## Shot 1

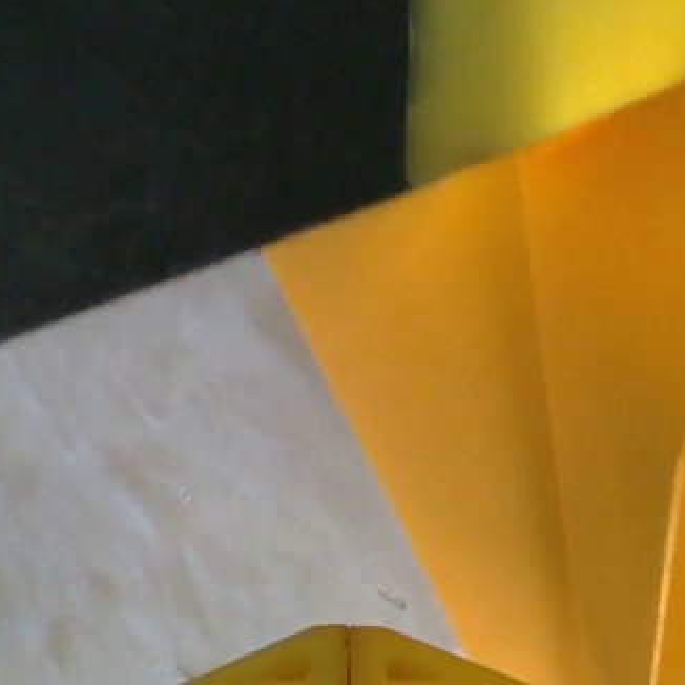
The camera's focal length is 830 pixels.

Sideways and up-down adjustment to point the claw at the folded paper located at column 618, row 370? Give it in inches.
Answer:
right: 1.3 and up: 1.0
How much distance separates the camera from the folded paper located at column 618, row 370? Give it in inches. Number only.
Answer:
4.1
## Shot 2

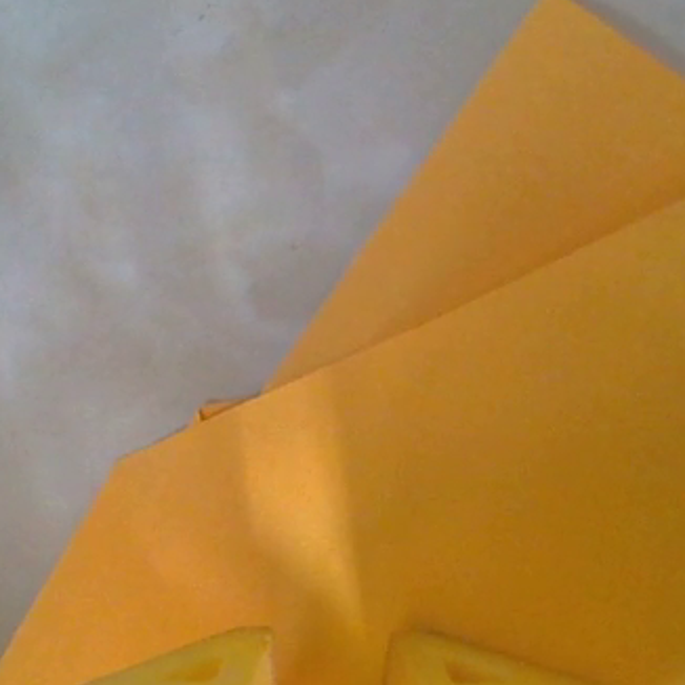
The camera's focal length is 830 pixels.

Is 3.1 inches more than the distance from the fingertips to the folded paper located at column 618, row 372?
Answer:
Yes.
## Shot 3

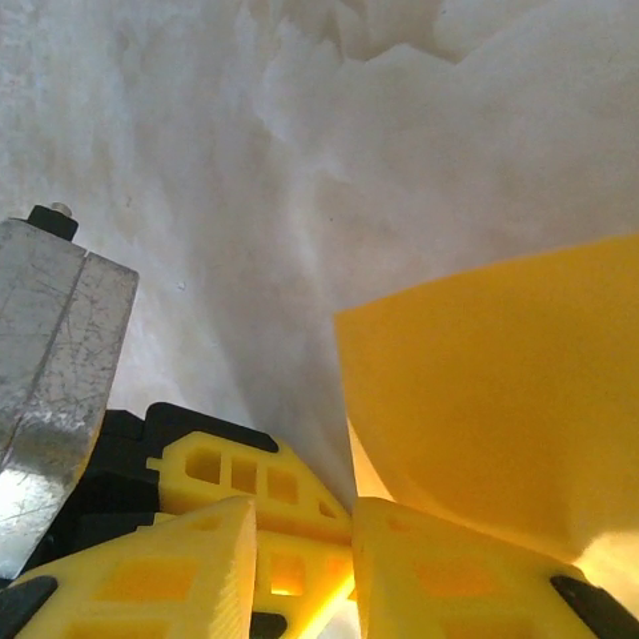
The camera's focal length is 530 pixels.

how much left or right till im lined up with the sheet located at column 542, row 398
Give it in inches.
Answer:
right: 1.9
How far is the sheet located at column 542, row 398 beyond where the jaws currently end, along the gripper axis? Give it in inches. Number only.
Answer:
0.8
